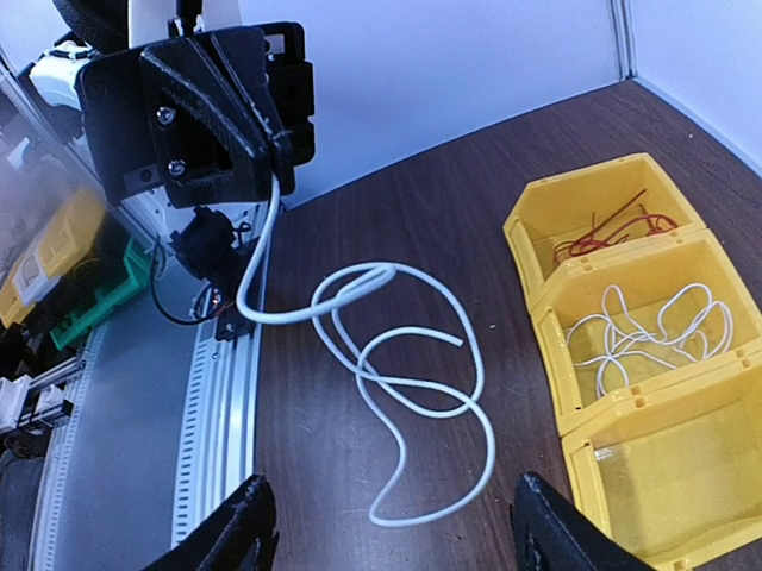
**Question:** How far is the yellow three-compartment bin at column 662, row 452 from the end of the gripper fingers?
a. 286 millimeters
b. 144 millimeters
c. 73 millimeters
**Answer:** a

